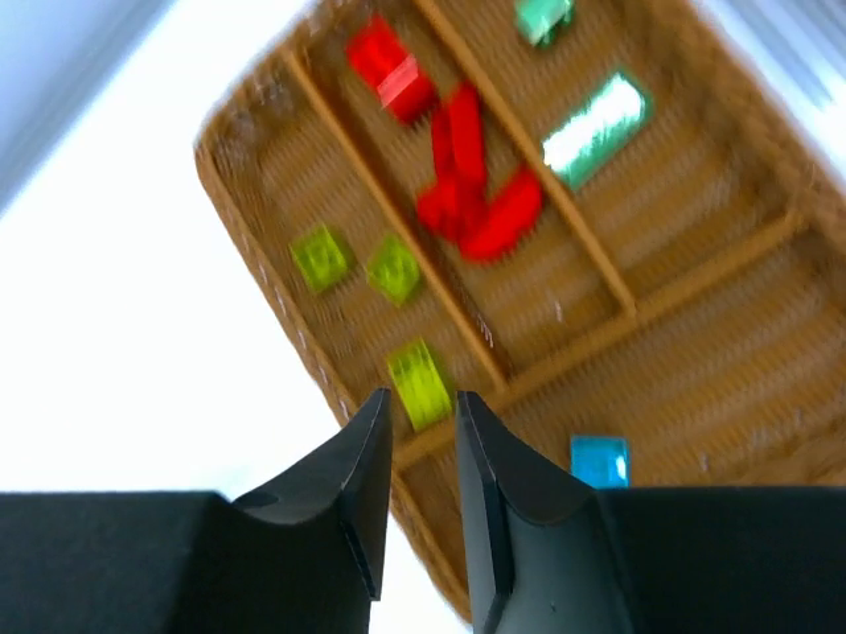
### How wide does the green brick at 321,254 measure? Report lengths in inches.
1.4 inches.

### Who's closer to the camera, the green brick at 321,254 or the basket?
The basket.

